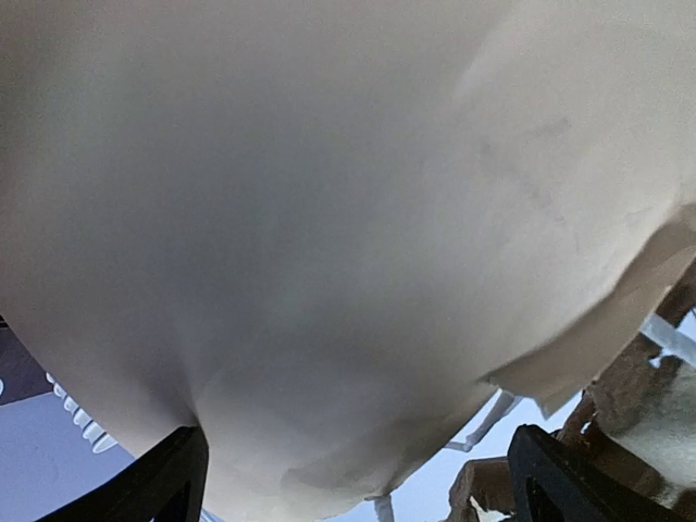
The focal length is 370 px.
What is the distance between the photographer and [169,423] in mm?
98

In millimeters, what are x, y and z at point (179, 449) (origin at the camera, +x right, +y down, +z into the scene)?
(-46, 50, 81)

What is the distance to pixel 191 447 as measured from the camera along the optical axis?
0.297 ft

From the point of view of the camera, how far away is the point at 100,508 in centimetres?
5.0

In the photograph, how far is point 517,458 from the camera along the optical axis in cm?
9.3

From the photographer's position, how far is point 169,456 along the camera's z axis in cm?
7.6

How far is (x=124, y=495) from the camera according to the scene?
56 millimetres

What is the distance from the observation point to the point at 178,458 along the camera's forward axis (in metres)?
0.08

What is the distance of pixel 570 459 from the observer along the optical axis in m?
0.07

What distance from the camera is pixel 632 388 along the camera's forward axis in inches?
2.63
